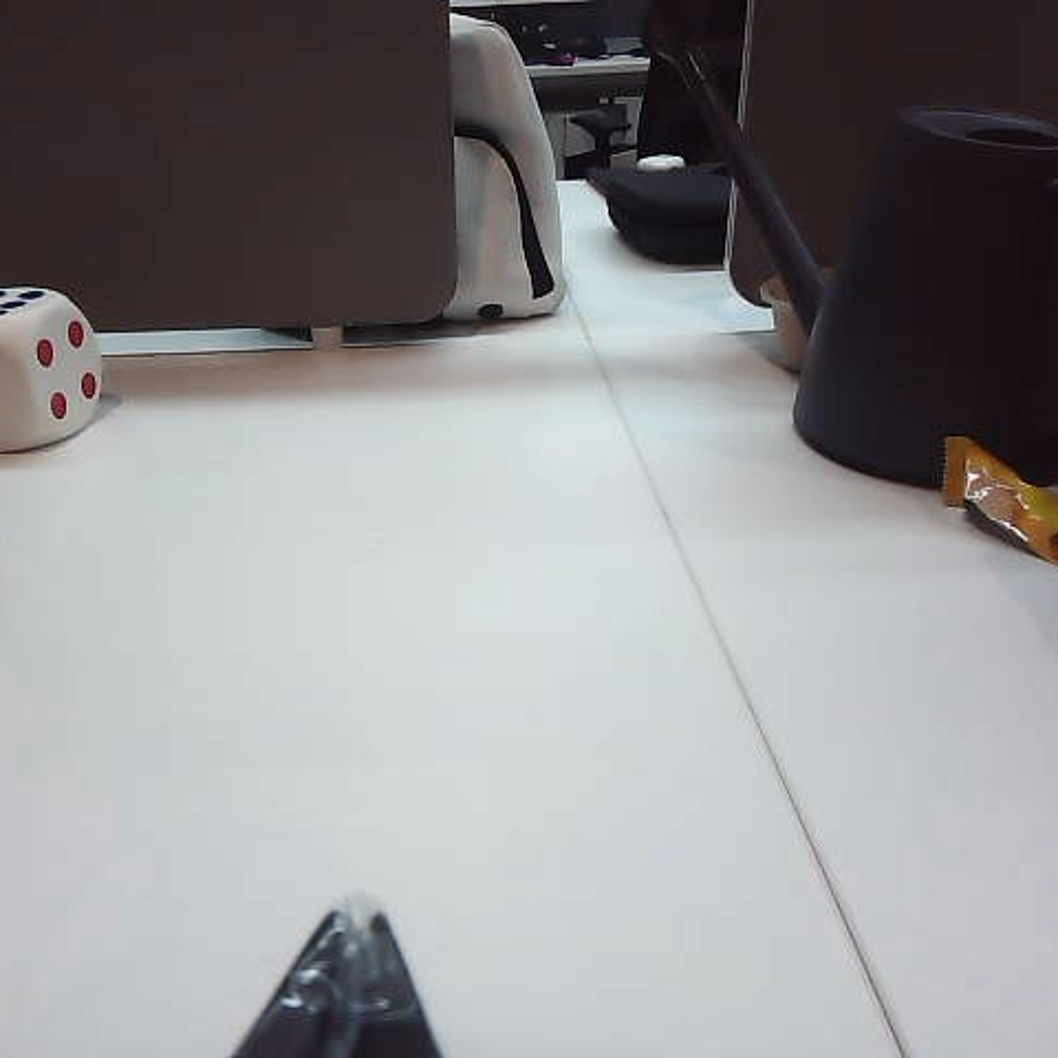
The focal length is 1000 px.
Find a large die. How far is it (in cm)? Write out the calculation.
Location: (7, 364)
Edges: (5, 289), (5, 450)
Size in the image = 450 − 289 = 161 px
Physical size ≈ 10.0 cm
Distance = focal length × physical size / size in the image = 1000 × 10.0 / 161 = 62.1 cm
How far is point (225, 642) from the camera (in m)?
0.42
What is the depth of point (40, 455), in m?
0.60
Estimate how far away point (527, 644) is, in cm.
41.3
